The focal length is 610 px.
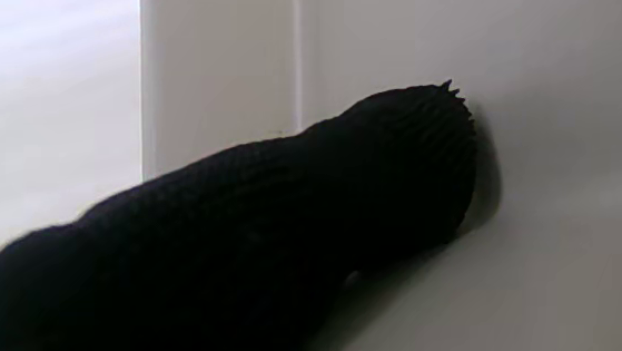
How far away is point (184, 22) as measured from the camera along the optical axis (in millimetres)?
171

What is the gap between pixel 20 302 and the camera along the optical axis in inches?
2.30

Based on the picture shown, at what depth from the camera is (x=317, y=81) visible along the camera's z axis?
163mm

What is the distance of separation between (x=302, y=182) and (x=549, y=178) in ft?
0.149

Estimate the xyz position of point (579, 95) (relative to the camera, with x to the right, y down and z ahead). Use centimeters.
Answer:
(4.4, -1.3, 9.5)

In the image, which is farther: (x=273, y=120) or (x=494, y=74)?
(x=273, y=120)

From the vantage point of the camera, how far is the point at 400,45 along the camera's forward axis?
5.23 inches

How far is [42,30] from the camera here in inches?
8.55

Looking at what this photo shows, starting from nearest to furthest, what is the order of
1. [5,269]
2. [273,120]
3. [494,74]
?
[5,269], [494,74], [273,120]

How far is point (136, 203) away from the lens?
6.9 centimetres

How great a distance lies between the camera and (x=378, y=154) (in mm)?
90

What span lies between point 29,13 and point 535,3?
176 millimetres

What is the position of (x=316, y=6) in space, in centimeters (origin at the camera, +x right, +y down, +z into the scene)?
(0.2, -4.4, 16.1)

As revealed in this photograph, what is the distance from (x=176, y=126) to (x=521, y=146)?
99 millimetres

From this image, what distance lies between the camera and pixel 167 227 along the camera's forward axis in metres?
0.067

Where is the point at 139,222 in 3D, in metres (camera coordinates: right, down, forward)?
(-0.017, 0.005, 0.067)

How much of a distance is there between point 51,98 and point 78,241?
16.5 centimetres

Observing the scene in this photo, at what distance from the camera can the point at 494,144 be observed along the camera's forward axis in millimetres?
108

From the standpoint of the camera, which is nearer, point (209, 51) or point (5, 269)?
point (5, 269)

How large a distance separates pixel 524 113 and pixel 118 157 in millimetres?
147

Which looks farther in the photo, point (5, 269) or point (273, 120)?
point (273, 120)

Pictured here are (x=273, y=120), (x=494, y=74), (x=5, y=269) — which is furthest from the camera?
(x=273, y=120)
